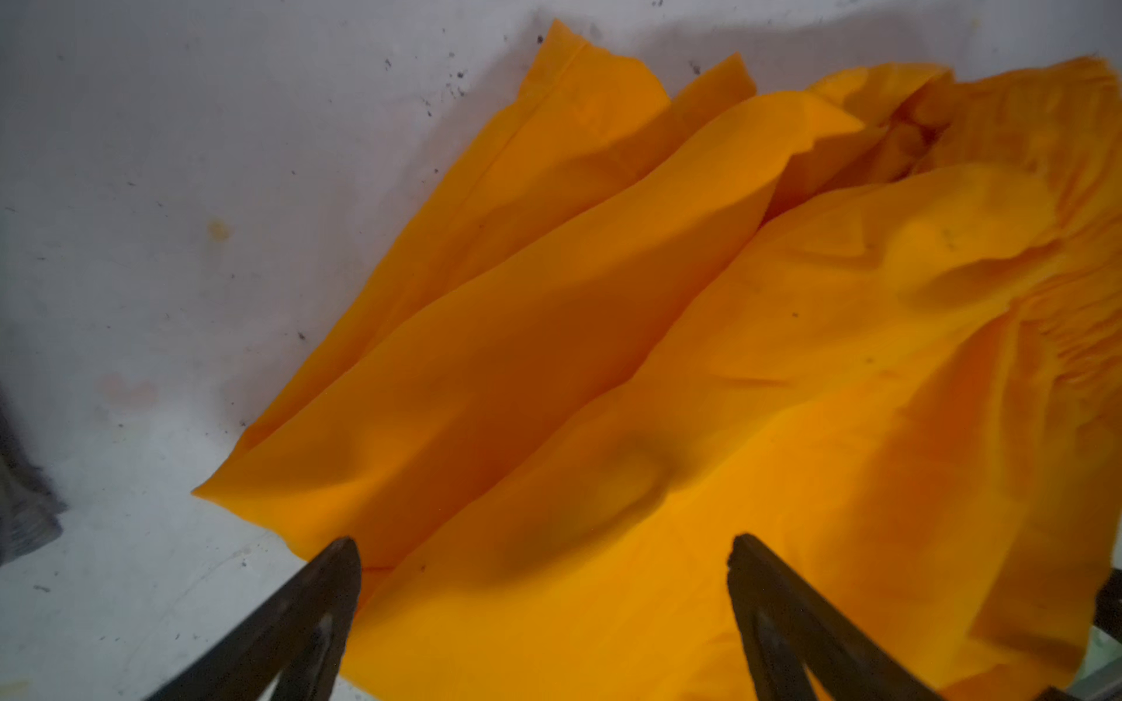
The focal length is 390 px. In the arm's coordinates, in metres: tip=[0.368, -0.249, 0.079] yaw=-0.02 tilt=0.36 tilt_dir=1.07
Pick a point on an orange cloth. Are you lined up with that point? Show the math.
Orange cloth: at (719, 312)
Where the gripper would land: (544, 566)
Gap right in the image ~ 0.040 m
Gap up in the image ~ 0.056 m
Image right, in the arm's axes = (cos(yaw), sin(yaw)) = (cos(-0.02), sin(-0.02)) = (1.000, -0.020)
Image up, in the arm's axes = (-sin(yaw), cos(yaw)) = (0.020, 1.000)
Move = gap right * image right + gap up * image up = 0.040 * (1.000, -0.020) + 0.056 * (0.020, 1.000) = (0.041, 0.055) m
Target = tip + move = (0.368, -0.249) + (0.041, 0.055) = (0.409, -0.194) m
Distance to move = sqrt(0.041**2 + 0.055**2) = 0.069 m
Lined up (within 0.02 m)? 0.069 >= 0.02, so no
